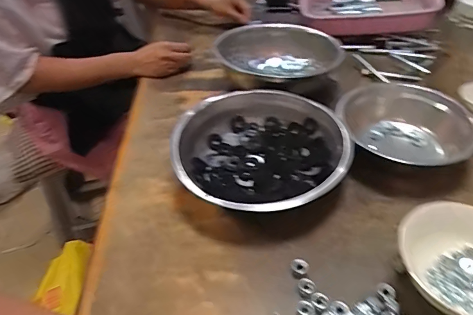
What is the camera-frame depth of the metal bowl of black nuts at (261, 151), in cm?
58.6
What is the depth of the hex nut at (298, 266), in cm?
47.2
